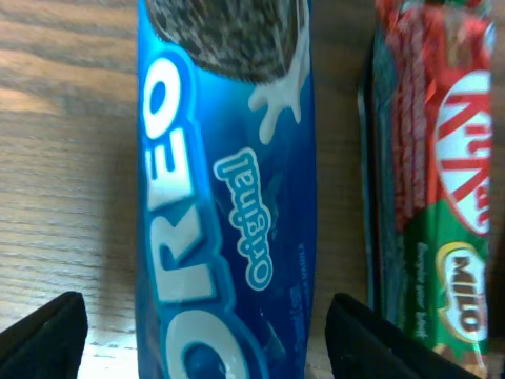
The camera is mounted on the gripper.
planar TCP move to the KitKat bar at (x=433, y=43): 5.8 centimeters to the right, 6.8 centimeters up
range to the KitKat bar: 8.4 centimeters
